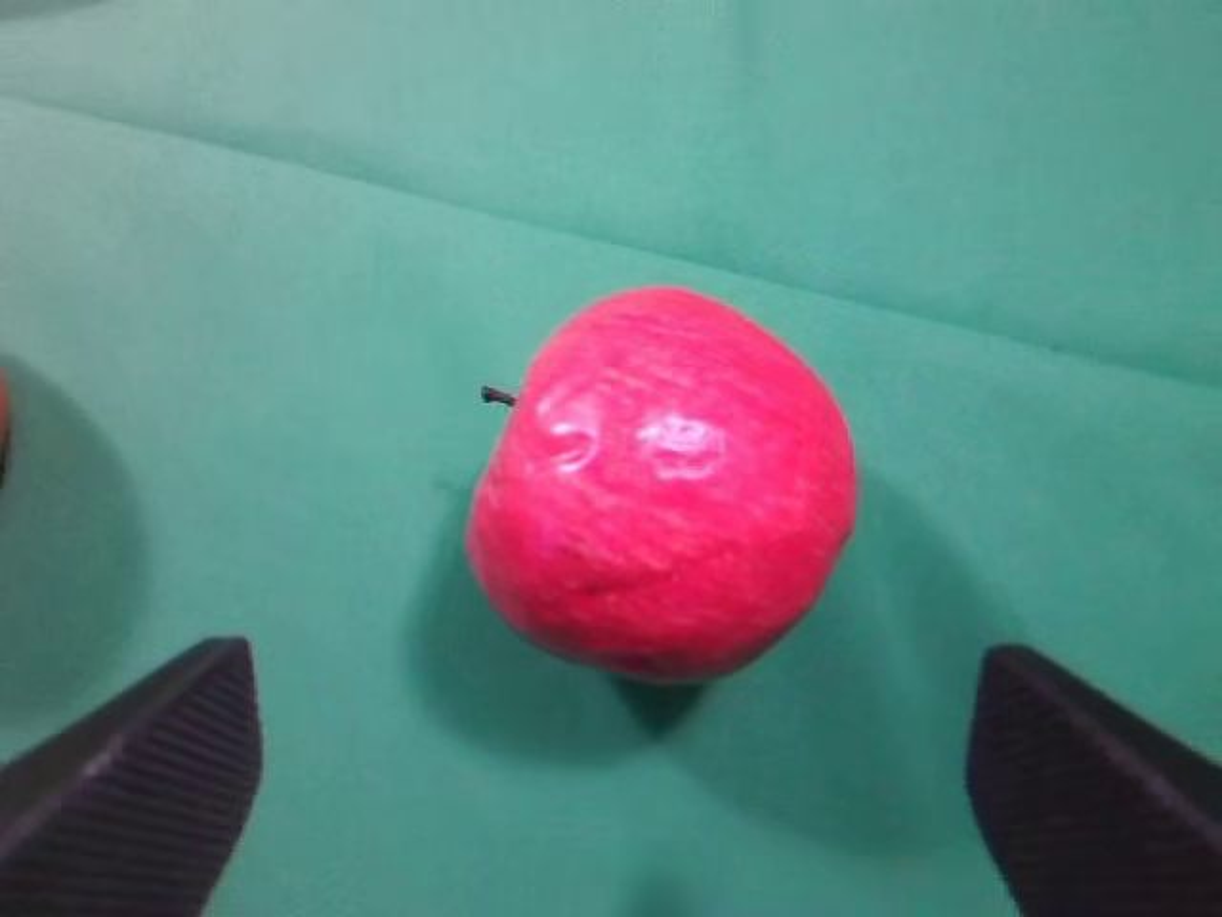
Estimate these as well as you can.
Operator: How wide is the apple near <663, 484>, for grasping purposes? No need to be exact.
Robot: 6 cm
